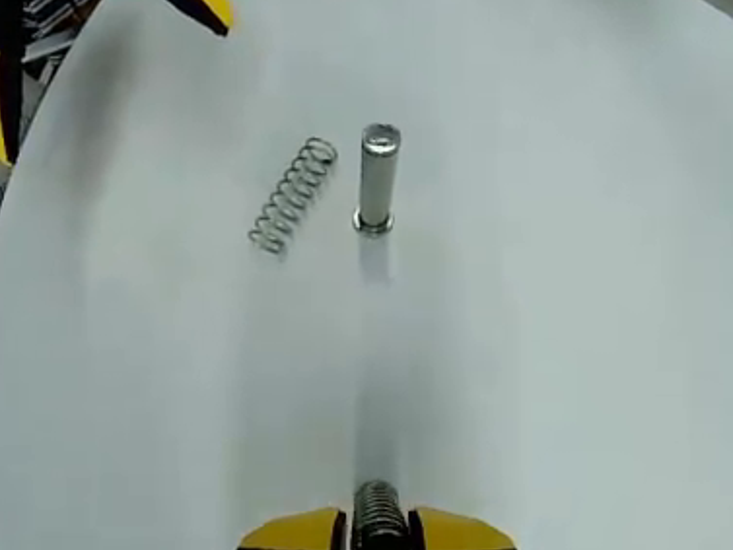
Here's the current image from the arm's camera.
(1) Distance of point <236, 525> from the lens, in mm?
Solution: Around 130 millimeters.
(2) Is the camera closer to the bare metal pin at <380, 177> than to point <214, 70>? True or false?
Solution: True.
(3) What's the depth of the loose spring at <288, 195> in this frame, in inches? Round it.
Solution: Around 7 inches.
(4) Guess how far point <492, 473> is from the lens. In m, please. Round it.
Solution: Around 0.14 meters.
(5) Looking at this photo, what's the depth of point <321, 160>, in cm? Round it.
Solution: Around 18 centimeters.
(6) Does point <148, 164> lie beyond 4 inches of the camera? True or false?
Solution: True.
